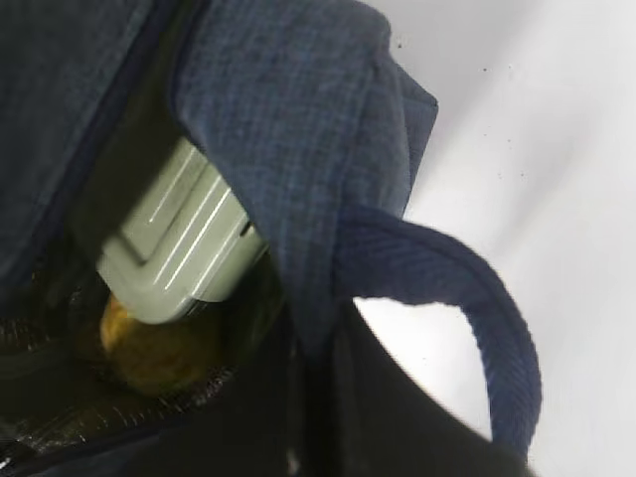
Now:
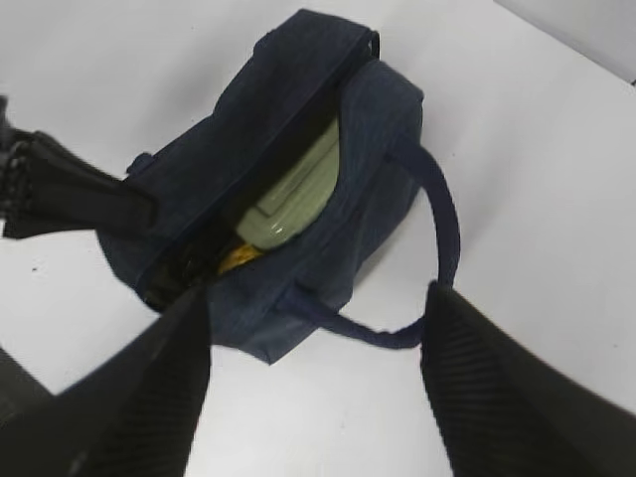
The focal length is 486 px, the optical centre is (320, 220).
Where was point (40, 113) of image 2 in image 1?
out of view
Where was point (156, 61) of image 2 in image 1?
out of view
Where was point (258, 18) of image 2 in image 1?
out of view
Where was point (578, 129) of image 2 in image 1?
out of view
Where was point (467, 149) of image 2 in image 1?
[506, 49]
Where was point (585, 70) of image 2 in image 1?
out of view
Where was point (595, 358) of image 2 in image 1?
out of view
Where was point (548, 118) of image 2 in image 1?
out of view
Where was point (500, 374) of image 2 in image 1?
on the gripper
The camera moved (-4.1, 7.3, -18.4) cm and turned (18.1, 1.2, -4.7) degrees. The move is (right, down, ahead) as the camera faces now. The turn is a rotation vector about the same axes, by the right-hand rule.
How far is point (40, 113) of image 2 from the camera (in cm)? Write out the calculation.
Same point in image 1: out of view, so can't triangulate
Estimated depth ≈ 51.5 cm
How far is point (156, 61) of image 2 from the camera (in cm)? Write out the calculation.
Same point in image 1: out of view, so can't triangulate
Estimated depth ≈ 52.2 cm
